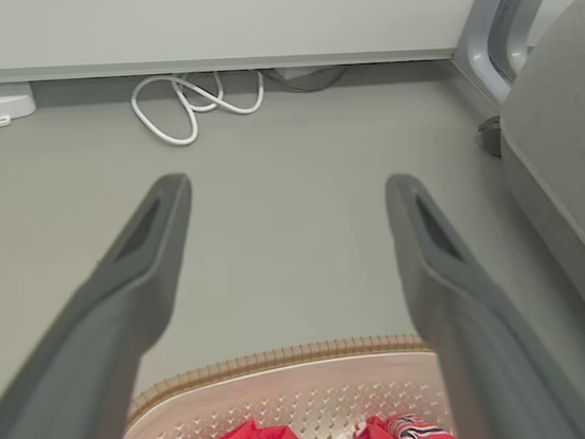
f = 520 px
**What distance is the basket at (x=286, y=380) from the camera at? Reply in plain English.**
386 mm or so.

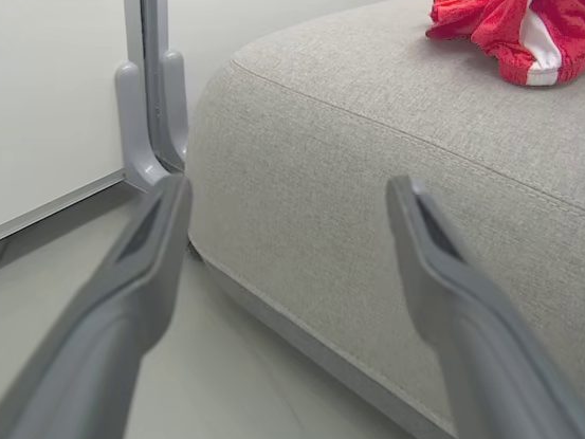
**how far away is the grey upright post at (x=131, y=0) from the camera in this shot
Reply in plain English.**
Roughly 655 mm from the viewpoint.

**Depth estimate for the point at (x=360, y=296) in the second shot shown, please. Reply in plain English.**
Roughly 436 mm from the viewpoint.

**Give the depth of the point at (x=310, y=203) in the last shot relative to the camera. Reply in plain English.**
Approximately 435 mm.

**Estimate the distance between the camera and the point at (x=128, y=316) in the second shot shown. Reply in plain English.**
I'd estimate 77 mm.

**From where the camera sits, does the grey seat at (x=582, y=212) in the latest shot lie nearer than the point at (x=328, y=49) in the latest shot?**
Yes

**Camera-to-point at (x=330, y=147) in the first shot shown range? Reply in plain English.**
741 mm, roughly.

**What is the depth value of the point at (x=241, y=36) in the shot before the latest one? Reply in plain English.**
695 mm, roughly.

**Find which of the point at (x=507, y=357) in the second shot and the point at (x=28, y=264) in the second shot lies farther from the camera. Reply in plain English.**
The farther one is the point at (x=28, y=264) in the second shot.

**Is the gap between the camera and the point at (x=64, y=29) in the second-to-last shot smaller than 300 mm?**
No

